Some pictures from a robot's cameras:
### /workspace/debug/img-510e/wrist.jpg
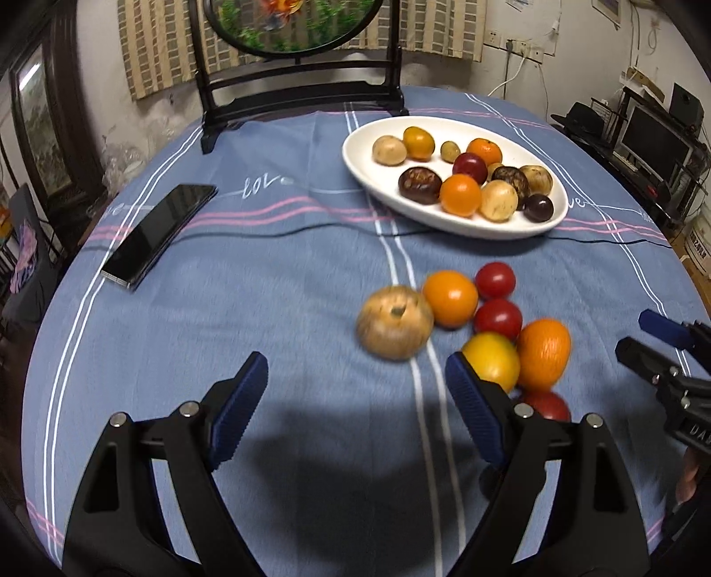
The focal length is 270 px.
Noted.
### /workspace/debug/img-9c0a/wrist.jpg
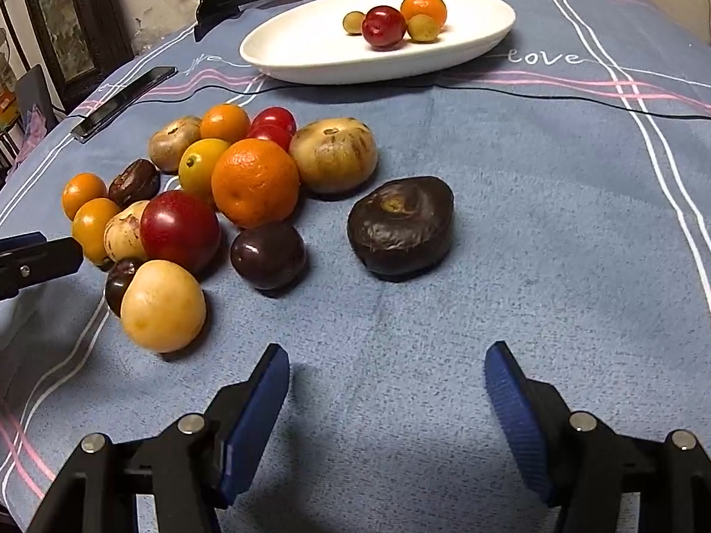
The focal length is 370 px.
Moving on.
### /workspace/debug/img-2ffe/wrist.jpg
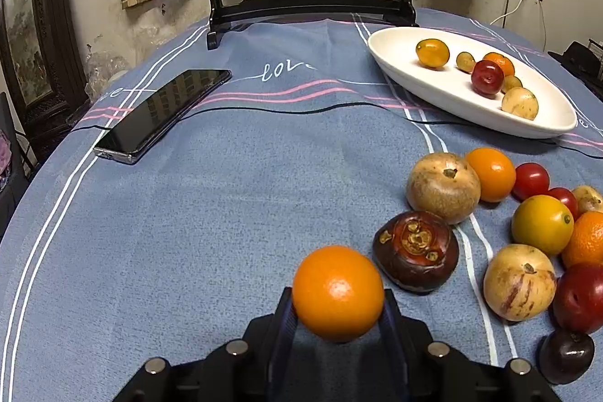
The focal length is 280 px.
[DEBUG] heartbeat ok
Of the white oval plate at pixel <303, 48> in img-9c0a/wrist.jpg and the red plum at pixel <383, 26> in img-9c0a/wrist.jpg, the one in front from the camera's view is the red plum.
